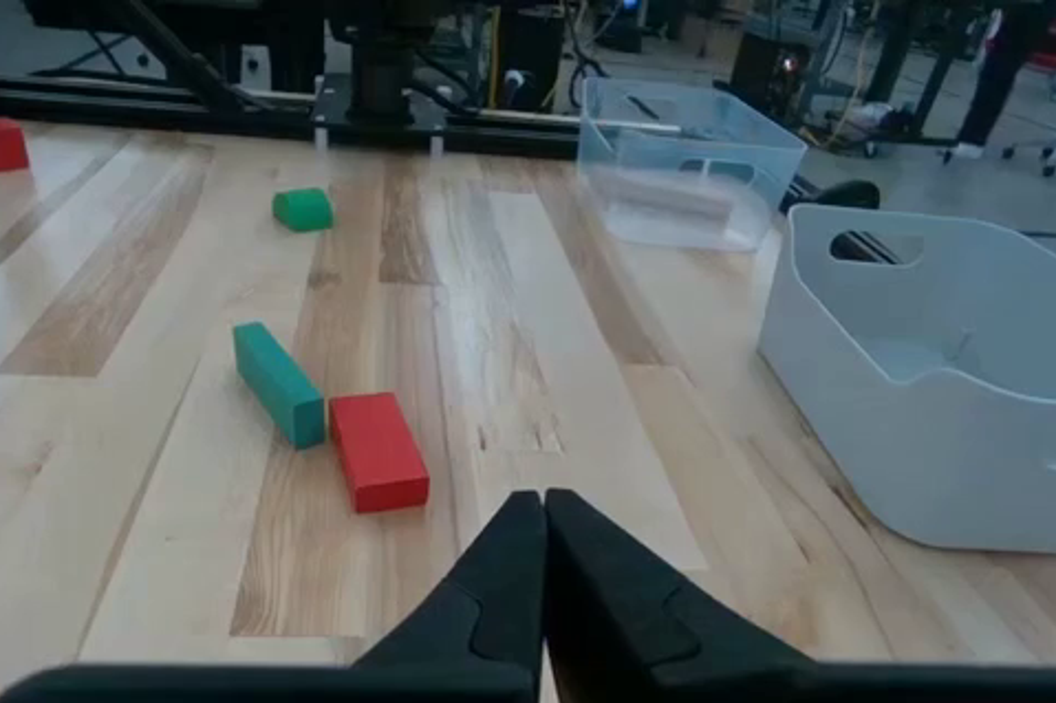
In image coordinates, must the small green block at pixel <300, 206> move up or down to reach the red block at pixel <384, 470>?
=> down
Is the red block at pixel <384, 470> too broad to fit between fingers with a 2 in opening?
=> No
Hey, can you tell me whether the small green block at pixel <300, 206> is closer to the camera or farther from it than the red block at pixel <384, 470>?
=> farther
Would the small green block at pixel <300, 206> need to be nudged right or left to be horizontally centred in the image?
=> right
